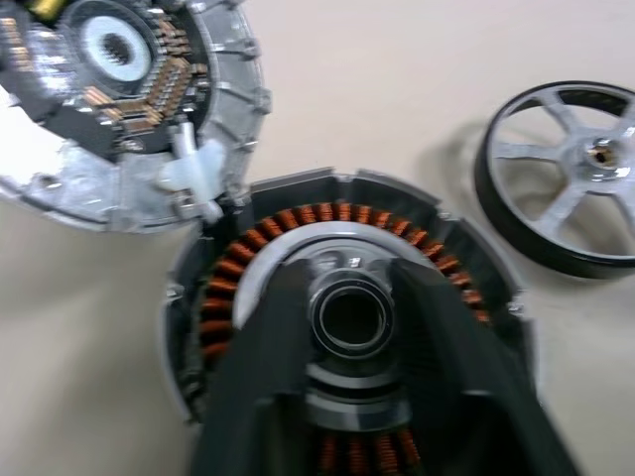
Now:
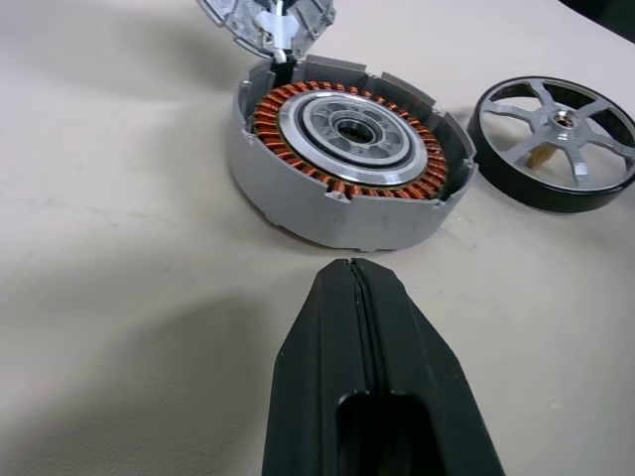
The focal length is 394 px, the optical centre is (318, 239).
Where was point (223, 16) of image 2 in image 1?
[105, 216]
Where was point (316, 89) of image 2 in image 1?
[276, 235]
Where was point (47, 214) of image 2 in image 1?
out of view
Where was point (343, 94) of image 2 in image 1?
[315, 229]
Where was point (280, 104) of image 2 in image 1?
[232, 293]
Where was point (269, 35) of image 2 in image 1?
[185, 193]
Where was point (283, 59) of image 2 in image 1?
[217, 214]
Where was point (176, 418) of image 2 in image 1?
out of view
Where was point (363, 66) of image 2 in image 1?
[328, 169]
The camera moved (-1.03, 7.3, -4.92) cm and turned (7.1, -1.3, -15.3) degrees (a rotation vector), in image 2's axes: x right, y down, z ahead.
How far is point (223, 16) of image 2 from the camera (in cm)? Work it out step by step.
Match in image 1: (105, 216)
Lens distortion: small
Without the rotation = (105, 216) rotated by (-7.1, 1.3, 15.3) degrees = (125, 211)
Parallax in y = 211 − 16 = 195 px
Pixels from centre = 211 − 239 = -28 px
Depth = (focal length × move down − pixels from centre × move ahead) ÷ parallax = (394 × 7.3 − (-28) × (-4.92)) ÷ 195 = (2876.2 − 137.76) ÷ 195 = 2738.44 ÷ 195 = 14.0 cm
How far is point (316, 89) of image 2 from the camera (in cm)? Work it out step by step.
Match in image 1: (276, 235)
Lens distortion: small
Without the rotation = (276, 235) rotated by (-7.1, 1.3, 15.3) degrees = (281, 274)
Parallax in y = 274 − 89 = 185 px
Pixels from centre = 274 − 239 = 35 px
Depth = (focal length × move down − pixels from centre × move ahead) ÷ parallax = (394 × 7.3 − 35 × (-4.92)) ÷ 185 = (2876.2 − (-172.2)) ÷ 185 = 3048.4 ÷ 185 = 16.5 cm
